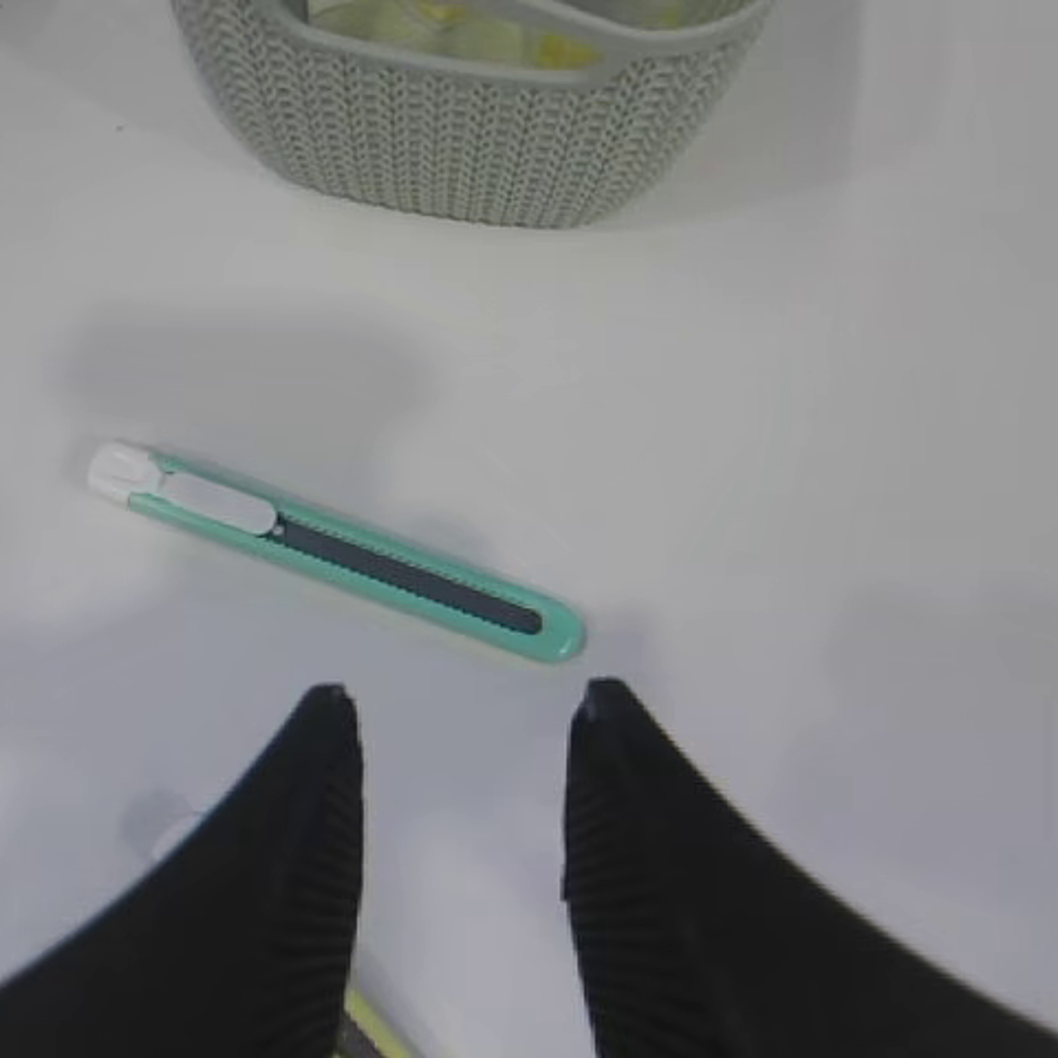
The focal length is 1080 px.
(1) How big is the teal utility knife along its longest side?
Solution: 12.9 centimeters.
